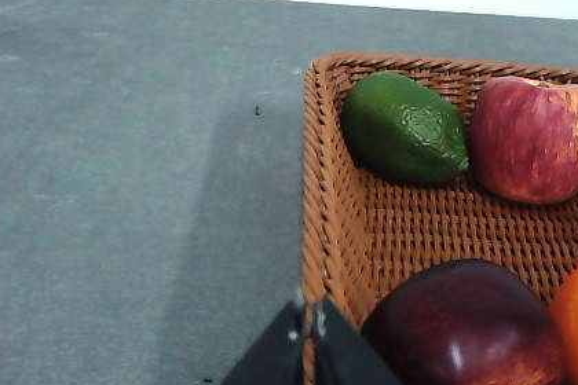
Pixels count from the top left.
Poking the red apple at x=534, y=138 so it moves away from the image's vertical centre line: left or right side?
left
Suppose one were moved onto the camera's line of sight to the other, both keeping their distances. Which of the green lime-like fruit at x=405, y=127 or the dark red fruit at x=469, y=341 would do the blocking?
the dark red fruit
